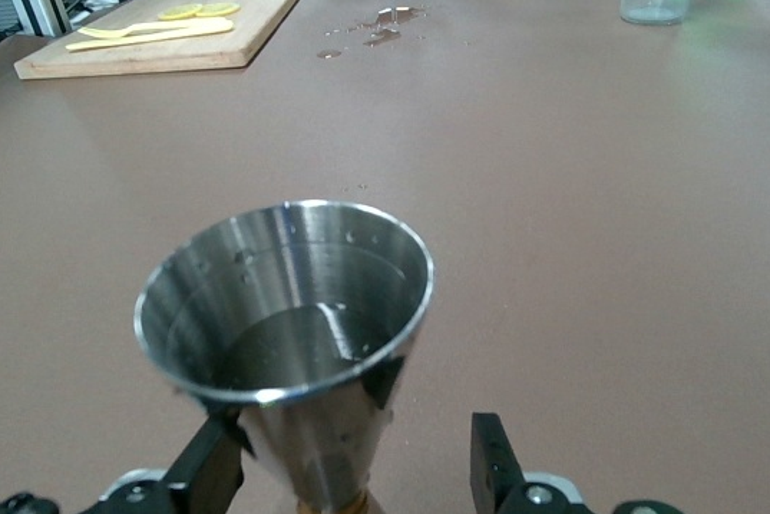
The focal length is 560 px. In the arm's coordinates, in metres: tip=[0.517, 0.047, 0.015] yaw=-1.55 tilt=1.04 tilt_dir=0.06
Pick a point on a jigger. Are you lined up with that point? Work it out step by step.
Jigger: pixel (287, 305)
Going straight down, the gripper lands at: (356, 434)
Gap right in the image ≈ -0.005 m
Gap up in the image ≈ -0.014 m (as if seen from straight overhead; perspective puts the point's pixel above the landing spot)
Image right, in the arm's axes = (cos(yaw), sin(yaw)) = (cos(-1.55), sin(-1.55)) = (0.021, -1.000)
Image up, in the arm's axes = (-sin(yaw), cos(yaw)) = (1.000, 0.021)
Move = gap right × image right + gap up × image up = -0.005 × (0.021, -1.000) + (-0.014) × (1.000, 0.021) = (-0.014, 0.005) m
Goal = tip + move = (0.517, 0.047) + (-0.014, 0.005) = (0.503, 0.052) m
Length of the move = √((-0.014)² + 0.005²) = 0.015 m
Lined up (within 0.02 m)? 0.015 < 0.02, so yes
